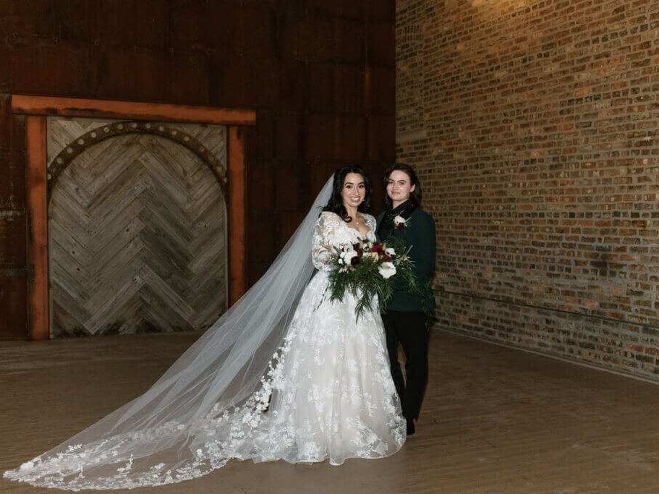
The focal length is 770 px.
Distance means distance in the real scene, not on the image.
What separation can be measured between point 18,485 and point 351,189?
8.07ft

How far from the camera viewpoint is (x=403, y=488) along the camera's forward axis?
3.92 metres

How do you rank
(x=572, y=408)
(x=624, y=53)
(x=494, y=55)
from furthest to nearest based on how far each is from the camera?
(x=494, y=55), (x=624, y=53), (x=572, y=408)

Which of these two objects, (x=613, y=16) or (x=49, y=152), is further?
(x=49, y=152)

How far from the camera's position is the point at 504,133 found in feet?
26.8

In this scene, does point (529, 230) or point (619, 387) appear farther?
point (529, 230)

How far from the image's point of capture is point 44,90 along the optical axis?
8.34 metres

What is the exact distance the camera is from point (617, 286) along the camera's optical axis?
6787 millimetres

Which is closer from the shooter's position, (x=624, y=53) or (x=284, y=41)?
(x=624, y=53)

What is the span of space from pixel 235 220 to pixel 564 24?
4272 millimetres

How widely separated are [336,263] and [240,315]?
0.81 m

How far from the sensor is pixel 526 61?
7.85 meters

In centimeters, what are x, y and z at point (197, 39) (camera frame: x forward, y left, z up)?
(902, 154, 242)

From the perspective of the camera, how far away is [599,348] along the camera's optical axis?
699 cm

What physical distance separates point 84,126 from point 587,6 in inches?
211

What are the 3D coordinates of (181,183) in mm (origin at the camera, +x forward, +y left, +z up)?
(9046, 1725, 744)

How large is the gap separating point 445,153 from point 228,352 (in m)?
5.03

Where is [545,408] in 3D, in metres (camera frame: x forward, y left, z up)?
(5.61, -1.56, -1.17)

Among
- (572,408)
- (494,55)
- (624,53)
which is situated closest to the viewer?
(572,408)

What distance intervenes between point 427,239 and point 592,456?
1586 millimetres

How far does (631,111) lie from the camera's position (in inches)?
260

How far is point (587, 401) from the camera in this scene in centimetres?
581

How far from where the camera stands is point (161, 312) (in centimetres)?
897
